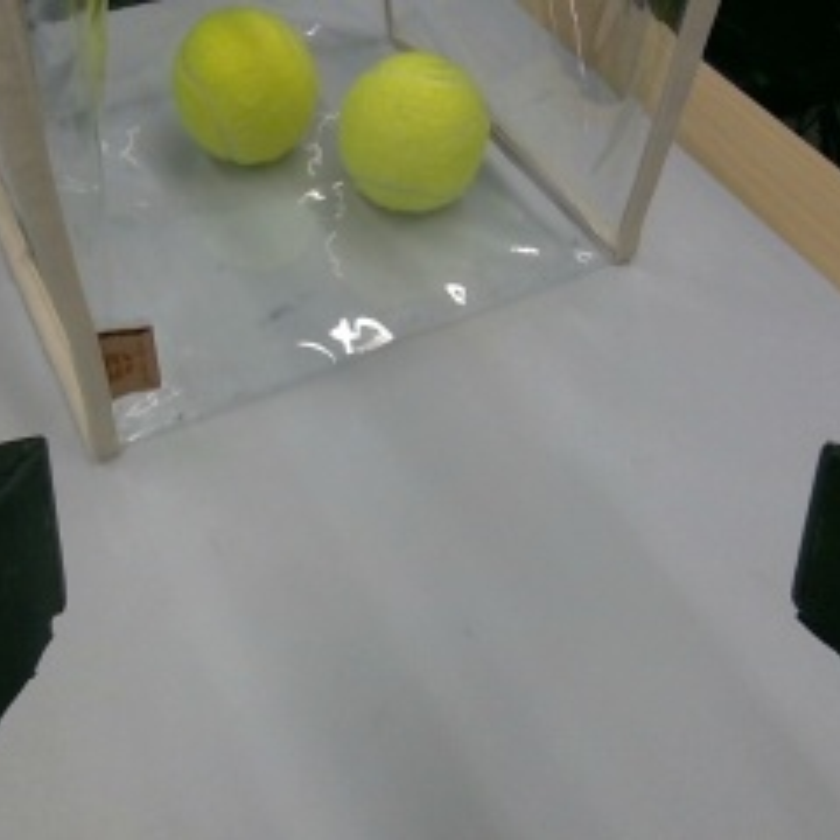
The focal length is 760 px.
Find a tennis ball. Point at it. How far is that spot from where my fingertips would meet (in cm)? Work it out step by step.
Where the fingertips would meet: at (422, 477), depth ≈ 11.2 cm
Tennis ball: at (243, 61), depth ≈ 32.9 cm
Forward = object depth − fingertip depth = 32.9 − 11.2 = 21.7 cm
Right of the fingertips ≈ -6.0 cm
Down from the fingertips ≈ -16.5 cm
Total distance = √(forward² + right² + down²) = √(21.7² + (-6.0)² + (-16.5)²) = 27.9 cm
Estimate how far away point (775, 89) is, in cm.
145.3
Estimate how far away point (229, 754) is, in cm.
22.7
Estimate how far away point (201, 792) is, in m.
0.222
